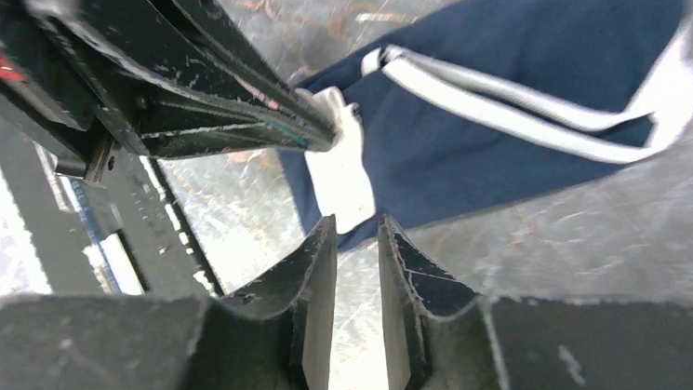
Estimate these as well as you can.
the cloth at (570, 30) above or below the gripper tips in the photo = Above
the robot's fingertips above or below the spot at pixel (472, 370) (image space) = Above
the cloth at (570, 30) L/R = Right
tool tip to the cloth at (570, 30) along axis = 74 mm
